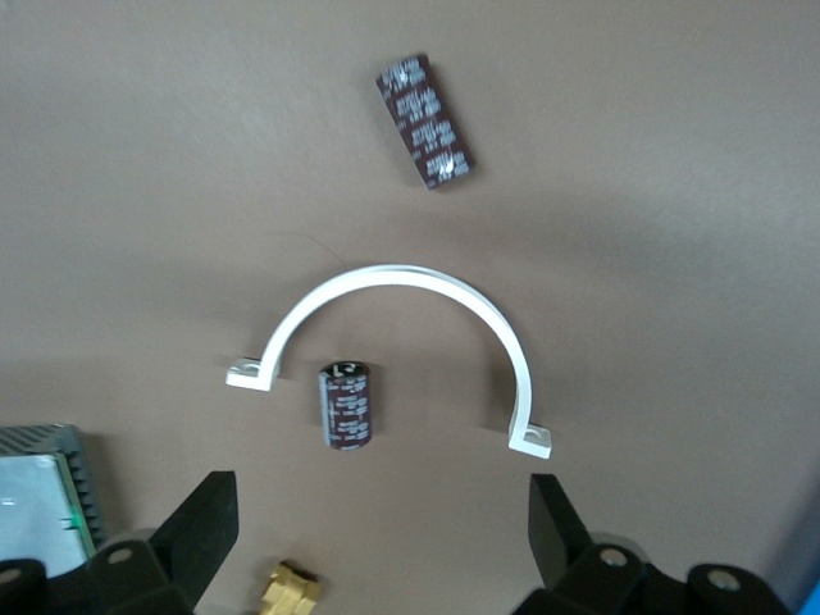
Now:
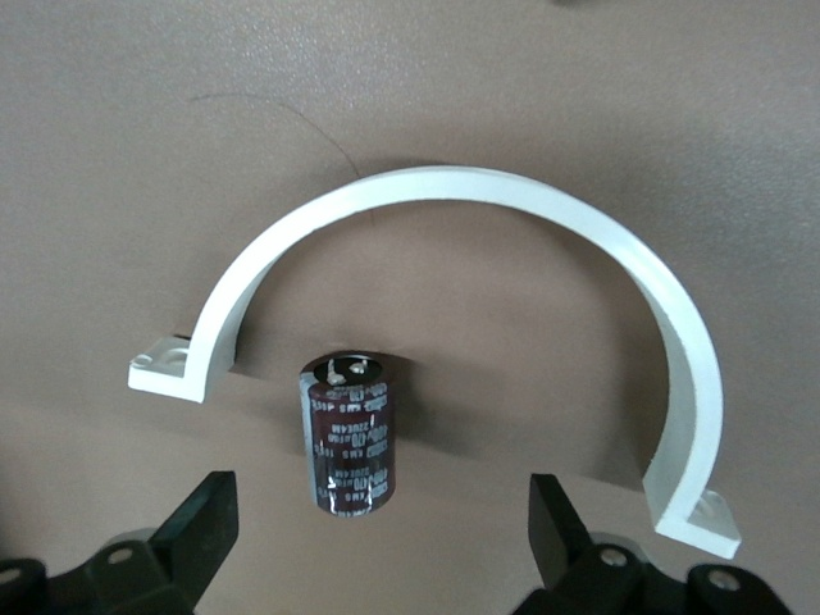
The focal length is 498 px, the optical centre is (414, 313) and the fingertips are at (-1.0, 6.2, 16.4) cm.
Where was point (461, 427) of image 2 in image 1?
[407, 400]
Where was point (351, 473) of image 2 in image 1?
[348, 424]
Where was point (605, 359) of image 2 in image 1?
[480, 361]
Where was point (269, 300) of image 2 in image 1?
[299, 336]
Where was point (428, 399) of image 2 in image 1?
[388, 385]
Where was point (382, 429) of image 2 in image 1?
[364, 400]
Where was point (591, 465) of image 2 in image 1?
[480, 420]
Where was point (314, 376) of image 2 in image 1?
[327, 373]
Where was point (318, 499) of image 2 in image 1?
[330, 441]
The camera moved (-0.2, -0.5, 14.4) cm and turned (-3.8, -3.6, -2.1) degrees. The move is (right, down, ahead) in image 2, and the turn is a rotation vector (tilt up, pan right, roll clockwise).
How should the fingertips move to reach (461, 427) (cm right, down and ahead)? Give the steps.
Same point in image 1: (407, 400)
Lens distortion: small
Without the rotation = (407, 400) rotated by (3.8, 3.6, 2.1) degrees = (436, 367)
Shift in y = 367 − 427 = -60 px
Pixels from centre = 367 − 313 = 54 px
Depth = (focal length × move down − pixels from centre × move ahead) / shift = (498 × (-0.5) − 54 × 14.4) / (-60) = (-249 − 777.6) / (-60) = -1026.6 / (-60) = 17.1 cm
Right of the camera = (x − centre x) × depth / focal length = (461 − 414) × 17.1 / 498 = 1.6 cm
Down from the camera = (y − centre y) × depth / focal length = (427 − 313) × 17.1 / 498 = 3.9 cm
Offset = (right, down, depth) − fingertips = (1.6, 3.9, 17.1) − (-1.0, 6.2, 16.4) = (2.6, -2.3, 0.7) cm
Between the fingers? no
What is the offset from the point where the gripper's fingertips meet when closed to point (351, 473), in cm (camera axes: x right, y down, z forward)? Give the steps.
Same point in image 1: (348, 424)
Lens distortion: small
Without the rotation = (348, 424) rotated by (3.8, 3.6, 2.1) degrees = (377, 387)
Shift in y = 387 − 473 = -86 px
Pixels from centre = 387 − 313 = 74 px
Depth = (focal length × move down − pixels from centre × move ahead) / shift = (498 × (-0.5) − 74 × 14.4) / (-86) = (-249 − 1065.6) / (-86) = -1314.6 / (-86) = 15.3 cm
Right of the camera = (x − centre x) × depth / focal length = (351 − 414) × 15.3 / 498 = -1.9 cm
Down from the camera = (y − centre y) × depth / focal length = (473 − 313) × 15.3 / 498 = 4.9 cm
Offset = (right, down, depth) − fingertips = (-1.9, 4.9, 15.3) − (-1.0, 6.2, 16.4) = (-0.9, -1.3, -1.1) cm
Between the fingers? maybe
